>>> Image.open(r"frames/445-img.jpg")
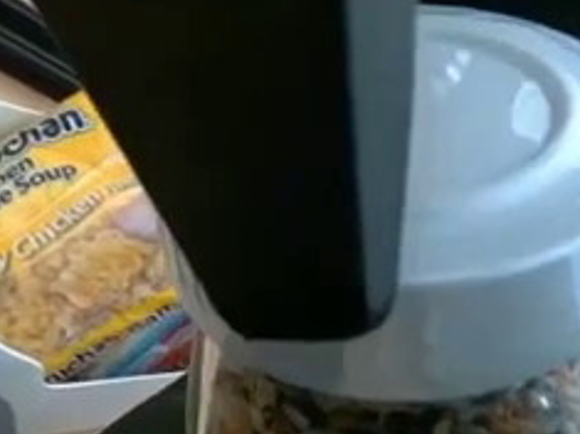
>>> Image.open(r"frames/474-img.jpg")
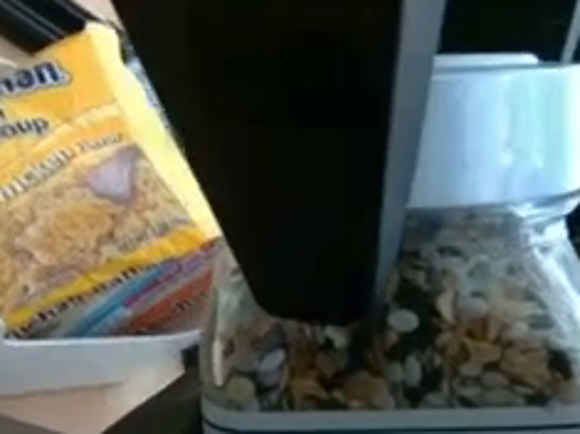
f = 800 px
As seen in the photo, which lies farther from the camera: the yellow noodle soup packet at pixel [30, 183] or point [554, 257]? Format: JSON {"estimate": "yellow noodle soup packet at pixel [30, 183]"}
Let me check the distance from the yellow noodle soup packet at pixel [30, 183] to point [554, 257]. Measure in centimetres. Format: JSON {"estimate_cm": 32}
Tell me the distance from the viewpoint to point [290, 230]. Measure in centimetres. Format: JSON {"estimate_cm": 7}
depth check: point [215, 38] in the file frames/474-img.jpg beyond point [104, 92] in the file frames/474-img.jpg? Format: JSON {"estimate": false}
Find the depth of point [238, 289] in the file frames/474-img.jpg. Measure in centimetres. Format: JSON {"estimate_cm": 8}
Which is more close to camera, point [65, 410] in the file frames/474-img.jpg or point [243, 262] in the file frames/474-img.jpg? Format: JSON {"estimate": "point [243, 262] in the file frames/474-img.jpg"}
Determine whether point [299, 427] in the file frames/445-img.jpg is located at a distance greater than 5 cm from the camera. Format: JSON {"estimate": true}
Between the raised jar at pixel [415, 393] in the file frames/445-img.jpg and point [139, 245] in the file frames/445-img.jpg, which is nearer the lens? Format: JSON {"estimate": "raised jar at pixel [415, 393] in the file frames/445-img.jpg"}
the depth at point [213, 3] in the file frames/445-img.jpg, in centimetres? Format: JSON {"estimate_cm": 5}
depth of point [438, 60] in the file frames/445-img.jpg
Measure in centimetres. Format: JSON {"estimate_cm": 8}
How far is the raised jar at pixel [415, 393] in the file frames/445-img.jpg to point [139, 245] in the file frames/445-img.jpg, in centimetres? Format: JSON {"estimate_cm": 31}
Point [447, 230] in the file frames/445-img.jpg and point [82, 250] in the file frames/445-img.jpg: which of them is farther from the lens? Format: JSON {"estimate": "point [82, 250] in the file frames/445-img.jpg"}
